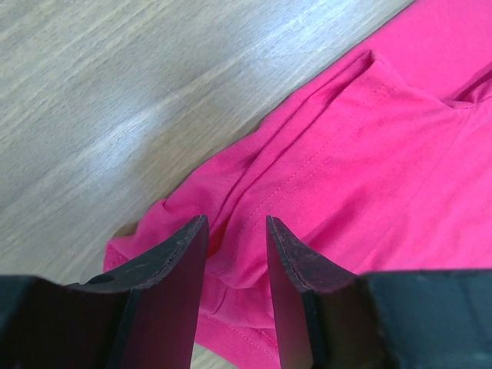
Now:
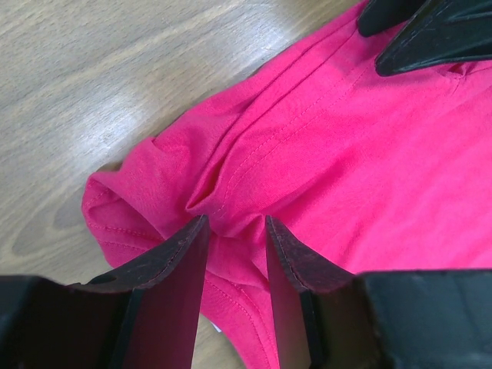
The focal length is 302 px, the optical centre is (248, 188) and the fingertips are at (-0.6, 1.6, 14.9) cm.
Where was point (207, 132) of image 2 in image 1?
[214, 191]
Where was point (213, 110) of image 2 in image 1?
[218, 168]
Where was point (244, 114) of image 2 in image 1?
[249, 169]
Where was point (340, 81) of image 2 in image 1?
[344, 125]
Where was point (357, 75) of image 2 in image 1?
[361, 118]
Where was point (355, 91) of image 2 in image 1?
[360, 134]
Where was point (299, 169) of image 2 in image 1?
[309, 215]
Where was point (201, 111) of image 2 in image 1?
[207, 169]
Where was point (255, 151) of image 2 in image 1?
[263, 204]
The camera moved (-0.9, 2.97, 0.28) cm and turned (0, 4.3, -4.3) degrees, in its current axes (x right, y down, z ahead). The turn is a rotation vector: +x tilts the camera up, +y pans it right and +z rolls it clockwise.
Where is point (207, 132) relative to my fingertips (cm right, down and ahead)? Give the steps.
Match in image 1: (214, 191)
Lens distortion: small
Corrected for the turn = (214, 191) rotated by (0, -4.3, 4.3) degrees = (191, 188)
Disparity in y = 188 - 132 = 56 px
Pixels from centre = 188 - 188 = 0 px
Depth = (focal length × move down - pixels from centre × move ahead) / disparity = (302 × 2.97 - 0 × 0.28) / 56 = (896.94 - 0) / 56 = 896.94 / 56 = 16.0 cm
Right of the camera = (x - centre x) × depth / focal length = (207 - 248) × 16.0 / 302 = -2.2 cm
Down from the camera = (y - centre y) × depth / focal length = (132 - 188) × 16.0 / 302 = -3.0 cm
Offset = (right, down, depth) - fingertips = (-2.2, -3.0, 16.0) - (-0.6, 1.6, 14.9) = (-1.6, -4.6, 1.1) cm
Between the fingers? no
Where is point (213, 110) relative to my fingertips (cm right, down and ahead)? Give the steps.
Match in image 1: (218, 168)
Lens distortion: small
Corrected for the turn = (218, 168) rotated by (0, -4.3, 4.3) degrees = (197, 165)
Disparity in y = 165 - 110 = 55 px
Pixels from centre = 165 - 188 = -23 px
Depth = (focal length × move down - pixels from centre × move ahead) / disparity = (302 × 2.97 - (-23) × 0.28) / 55 = (896.94 - (-6.44)) / 55 = 903.38 / 55 = 16.4 cm
Right of the camera = (x - centre x) × depth / focal length = (213 - 248) × 16.4 / 302 = -1.9 cm
Down from the camera = (y - centre y) × depth / focal length = (110 - 188) × 16.4 / 302 = -4.2 cm
Offset = (right, down, depth) - fingertips = (-1.9, -4.2, 16.4) - (-0.6, 1.6, 14.9) = (-1.3, -5.8, 1.5) cm
Between the fingers? no
